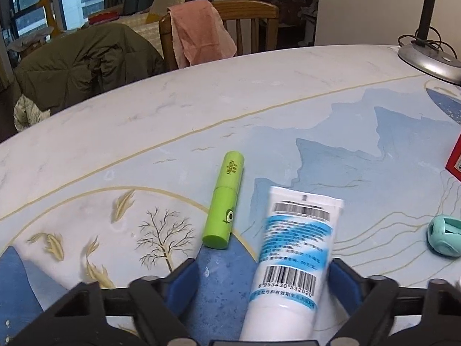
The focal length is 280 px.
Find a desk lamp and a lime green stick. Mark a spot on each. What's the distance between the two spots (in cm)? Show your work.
Desk lamp: pixel (430, 58), depth ≈ 43.3 cm
Lime green stick: pixel (226, 202), depth ≈ 18.2 cm
Offset across the image ≈ 45.7 cm
Depth offset = 43.3 − 18.2 = 25.1 cm
Straight-line distance = √(offset across the image² + depth offset²) = √(45.7² + 25.1²) = 52.1 cm
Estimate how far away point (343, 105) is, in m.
0.309
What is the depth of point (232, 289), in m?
0.155
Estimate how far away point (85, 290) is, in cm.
7.9
